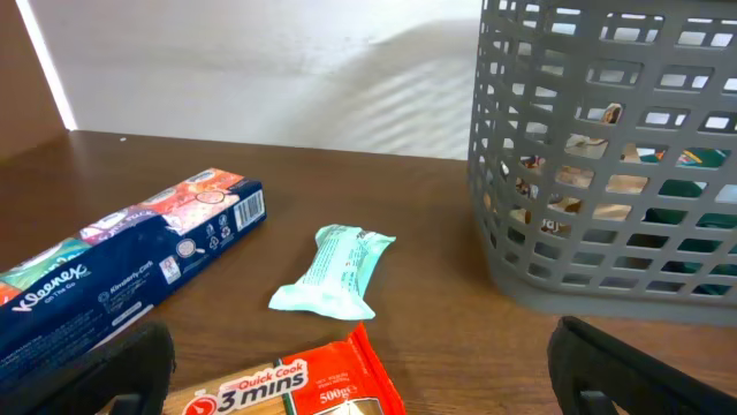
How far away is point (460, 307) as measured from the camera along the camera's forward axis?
335 millimetres

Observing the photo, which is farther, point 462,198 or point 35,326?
point 462,198

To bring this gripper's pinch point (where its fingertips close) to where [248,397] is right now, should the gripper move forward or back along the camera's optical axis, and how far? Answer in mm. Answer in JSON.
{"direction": "forward", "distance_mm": 124}

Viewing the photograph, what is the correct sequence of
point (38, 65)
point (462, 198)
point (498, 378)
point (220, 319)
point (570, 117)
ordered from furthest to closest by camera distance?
point (38, 65) → point (462, 198) → point (220, 319) → point (498, 378) → point (570, 117)

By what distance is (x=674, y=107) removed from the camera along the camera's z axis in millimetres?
205

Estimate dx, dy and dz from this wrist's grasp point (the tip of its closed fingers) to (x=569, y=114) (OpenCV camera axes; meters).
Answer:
(0.122, -0.091, 0.130)

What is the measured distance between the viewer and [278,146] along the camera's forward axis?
621 millimetres

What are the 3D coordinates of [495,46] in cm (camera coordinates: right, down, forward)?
(10.6, -13.5, 31.1)

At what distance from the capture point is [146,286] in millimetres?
302

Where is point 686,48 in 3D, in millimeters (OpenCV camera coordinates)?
(162, -81, 188)

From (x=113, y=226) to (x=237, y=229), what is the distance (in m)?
0.111

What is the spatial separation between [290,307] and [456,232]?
0.218 m

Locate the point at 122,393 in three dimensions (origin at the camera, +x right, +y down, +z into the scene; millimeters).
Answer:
(-50, 37, 75)

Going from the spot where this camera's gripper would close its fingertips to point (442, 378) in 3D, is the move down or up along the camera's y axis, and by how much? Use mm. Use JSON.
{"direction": "down", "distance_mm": 91}

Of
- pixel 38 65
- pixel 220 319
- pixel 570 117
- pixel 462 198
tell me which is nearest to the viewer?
pixel 570 117

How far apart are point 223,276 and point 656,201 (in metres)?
0.351

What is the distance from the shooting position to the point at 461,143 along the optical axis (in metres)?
0.594

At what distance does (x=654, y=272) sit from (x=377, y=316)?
22.0 centimetres

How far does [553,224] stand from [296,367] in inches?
8.26

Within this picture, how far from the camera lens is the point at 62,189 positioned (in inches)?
18.50

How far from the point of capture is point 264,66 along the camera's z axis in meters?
0.555

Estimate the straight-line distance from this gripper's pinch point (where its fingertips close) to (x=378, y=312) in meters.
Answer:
0.235

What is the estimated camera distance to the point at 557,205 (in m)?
0.271

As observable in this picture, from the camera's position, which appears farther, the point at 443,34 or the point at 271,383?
the point at 443,34

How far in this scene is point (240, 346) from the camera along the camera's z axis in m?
0.287

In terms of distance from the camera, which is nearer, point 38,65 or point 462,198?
point 462,198

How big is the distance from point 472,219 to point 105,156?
54.0 centimetres
